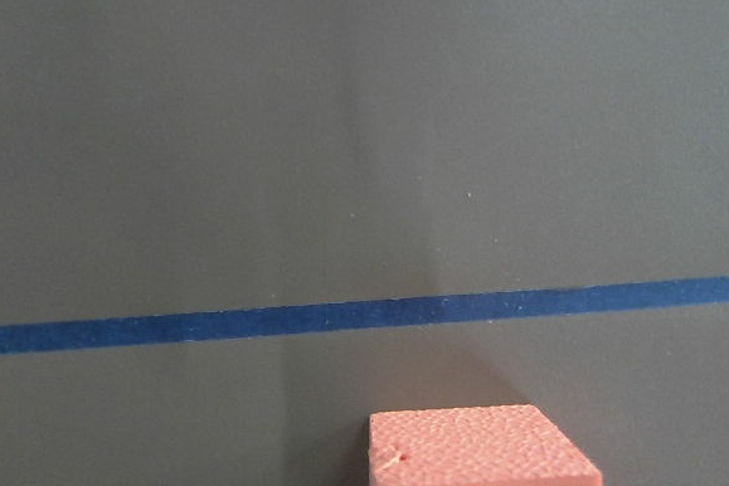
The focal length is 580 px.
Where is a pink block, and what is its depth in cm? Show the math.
Position in the image: (487, 445)
Opposite edges: (370, 445), (574, 445)
Span in pixels = 574 - 370 = 204 px
True span: about 6.1 cm
Distance = focal length * true span / span in pixels = 580 * 6.1 / 204 = 17.3 cm
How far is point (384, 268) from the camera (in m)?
0.215
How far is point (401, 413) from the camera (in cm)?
20.9
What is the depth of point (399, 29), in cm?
22.2
